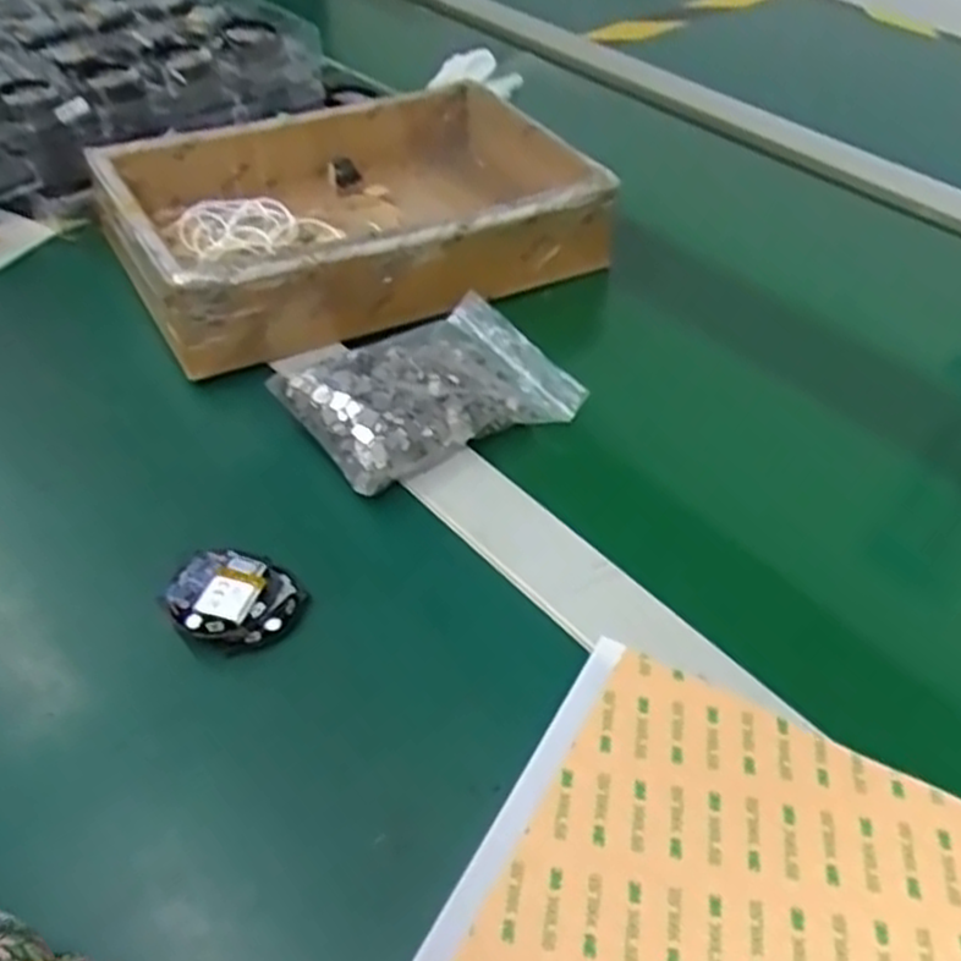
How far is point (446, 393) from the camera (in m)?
0.449
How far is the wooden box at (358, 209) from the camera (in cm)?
57.8
